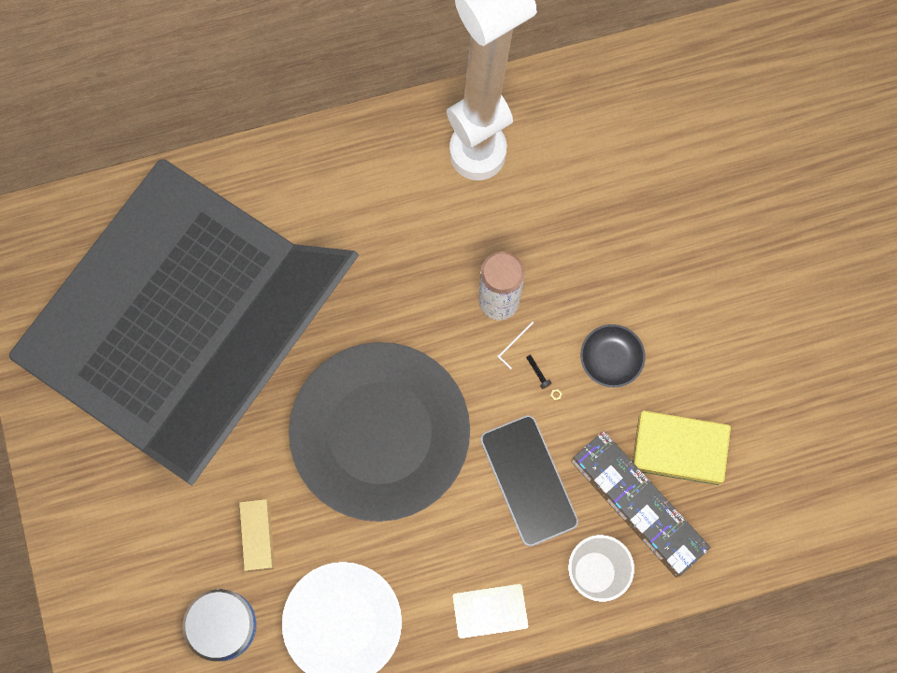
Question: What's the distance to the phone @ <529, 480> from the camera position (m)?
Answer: Around 1.69m.

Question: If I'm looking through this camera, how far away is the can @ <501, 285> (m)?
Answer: Its depth is about 1.62m.

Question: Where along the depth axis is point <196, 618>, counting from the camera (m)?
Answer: 1.62m or so.

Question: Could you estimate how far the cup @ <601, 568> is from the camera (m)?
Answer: About 1.67m.

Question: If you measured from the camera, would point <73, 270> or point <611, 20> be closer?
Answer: I'd say point <73, 270>.

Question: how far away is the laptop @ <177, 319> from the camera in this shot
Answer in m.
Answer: I'd say 1.74m.

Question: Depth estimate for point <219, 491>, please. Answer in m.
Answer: That's 1.70m.

